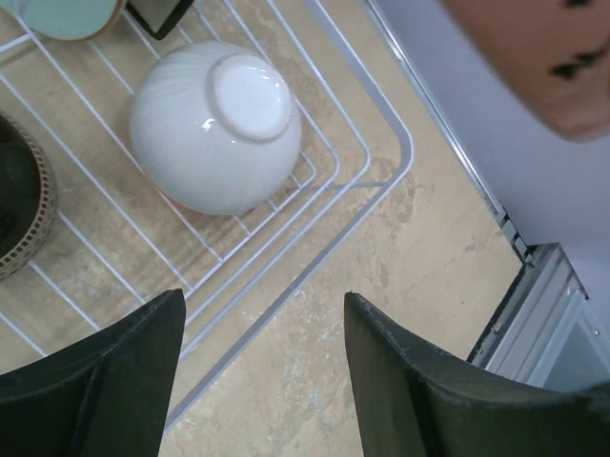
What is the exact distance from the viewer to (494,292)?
19.26 inches

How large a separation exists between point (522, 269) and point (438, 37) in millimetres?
299

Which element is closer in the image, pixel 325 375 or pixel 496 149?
pixel 325 375

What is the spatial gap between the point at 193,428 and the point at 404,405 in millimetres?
271

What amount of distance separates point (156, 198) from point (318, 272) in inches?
6.02

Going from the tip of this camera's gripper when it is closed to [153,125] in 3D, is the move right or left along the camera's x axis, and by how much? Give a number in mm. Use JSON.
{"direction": "left", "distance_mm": 71}

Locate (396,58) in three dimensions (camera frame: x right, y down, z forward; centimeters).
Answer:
(9.7, -18.1, 44.3)

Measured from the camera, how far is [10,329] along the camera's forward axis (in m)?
0.247

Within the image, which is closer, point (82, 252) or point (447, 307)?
point (82, 252)

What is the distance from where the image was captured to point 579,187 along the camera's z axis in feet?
1.548

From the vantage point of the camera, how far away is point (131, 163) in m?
0.292

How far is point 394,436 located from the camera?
84 millimetres

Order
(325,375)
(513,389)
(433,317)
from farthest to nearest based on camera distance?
(433,317) → (325,375) → (513,389)

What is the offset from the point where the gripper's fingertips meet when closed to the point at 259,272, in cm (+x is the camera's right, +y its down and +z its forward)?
(-2.3, 1.1, 19.0)

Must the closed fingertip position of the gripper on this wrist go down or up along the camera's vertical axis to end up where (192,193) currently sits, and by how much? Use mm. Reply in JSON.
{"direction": "up", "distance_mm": 46}

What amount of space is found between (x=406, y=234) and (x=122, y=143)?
0.280 meters

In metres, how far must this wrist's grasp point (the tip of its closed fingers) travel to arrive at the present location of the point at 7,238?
0.144

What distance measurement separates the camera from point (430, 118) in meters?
0.459

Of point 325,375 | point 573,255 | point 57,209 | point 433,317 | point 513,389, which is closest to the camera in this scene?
point 513,389

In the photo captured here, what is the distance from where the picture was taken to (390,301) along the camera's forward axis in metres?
0.407

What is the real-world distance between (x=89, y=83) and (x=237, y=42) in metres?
0.128

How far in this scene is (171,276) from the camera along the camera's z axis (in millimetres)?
300

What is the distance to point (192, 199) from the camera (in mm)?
245

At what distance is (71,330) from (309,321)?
0.186m

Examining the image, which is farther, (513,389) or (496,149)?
(496,149)

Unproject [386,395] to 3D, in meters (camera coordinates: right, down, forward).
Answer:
(0.017, 0.036, 0.089)

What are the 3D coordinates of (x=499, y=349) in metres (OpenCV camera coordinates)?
(0.223, 0.140, 0.481)
